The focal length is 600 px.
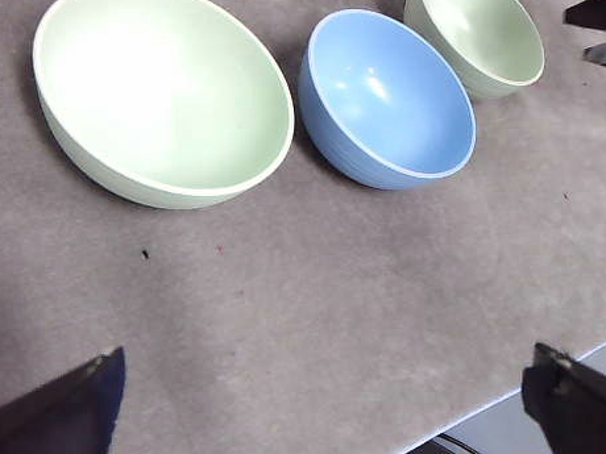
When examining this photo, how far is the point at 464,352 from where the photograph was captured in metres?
0.41

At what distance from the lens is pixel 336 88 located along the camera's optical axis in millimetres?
452

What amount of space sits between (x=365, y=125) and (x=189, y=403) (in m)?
0.25

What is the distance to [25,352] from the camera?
28.2 cm

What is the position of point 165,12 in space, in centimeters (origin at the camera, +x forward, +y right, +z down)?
(36.0, -8.0, -12.6)

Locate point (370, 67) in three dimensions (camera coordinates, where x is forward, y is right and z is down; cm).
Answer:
(46.3, 5.2, -12.3)

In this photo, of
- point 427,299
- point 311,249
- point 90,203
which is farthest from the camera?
point 427,299

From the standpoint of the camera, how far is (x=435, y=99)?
0.46 metres

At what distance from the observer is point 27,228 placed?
30.9 centimetres

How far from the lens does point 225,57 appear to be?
37.6 centimetres

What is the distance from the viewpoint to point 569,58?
68.1 cm

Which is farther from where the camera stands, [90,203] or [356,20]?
[356,20]

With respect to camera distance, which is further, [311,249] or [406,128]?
[406,128]

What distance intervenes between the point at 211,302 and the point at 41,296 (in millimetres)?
86

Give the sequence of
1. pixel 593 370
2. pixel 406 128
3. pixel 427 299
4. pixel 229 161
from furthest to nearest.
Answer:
pixel 406 128 → pixel 427 299 → pixel 229 161 → pixel 593 370

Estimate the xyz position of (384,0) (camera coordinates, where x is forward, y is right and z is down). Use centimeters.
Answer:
(55.9, 7.5, -20.9)

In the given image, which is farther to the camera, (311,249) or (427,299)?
(427,299)

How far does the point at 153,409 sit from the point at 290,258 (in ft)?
0.41

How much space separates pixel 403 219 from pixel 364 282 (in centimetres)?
7.2

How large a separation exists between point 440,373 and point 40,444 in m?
0.33

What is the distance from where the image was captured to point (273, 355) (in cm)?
33.8

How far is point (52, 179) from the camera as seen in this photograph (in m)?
0.33

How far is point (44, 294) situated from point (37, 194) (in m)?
0.06
